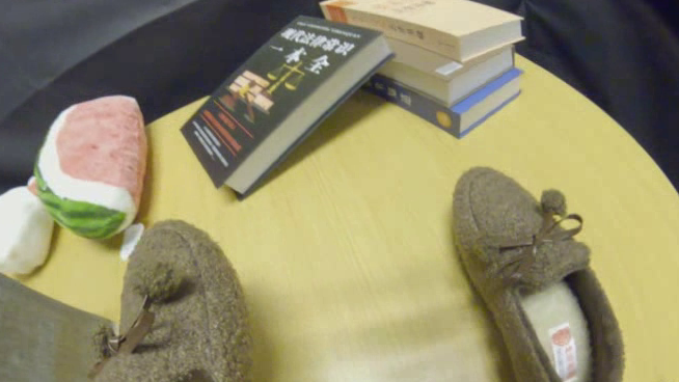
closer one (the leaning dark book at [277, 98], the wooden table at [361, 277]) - the wooden table
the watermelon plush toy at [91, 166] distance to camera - 30.8 cm
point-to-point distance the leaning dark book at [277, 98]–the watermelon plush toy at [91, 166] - 23.2 cm
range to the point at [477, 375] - 18.7 cm
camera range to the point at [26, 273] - 32.3 cm
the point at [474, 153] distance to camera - 35.1 cm
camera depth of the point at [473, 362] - 19.5 cm
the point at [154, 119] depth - 62.2 cm
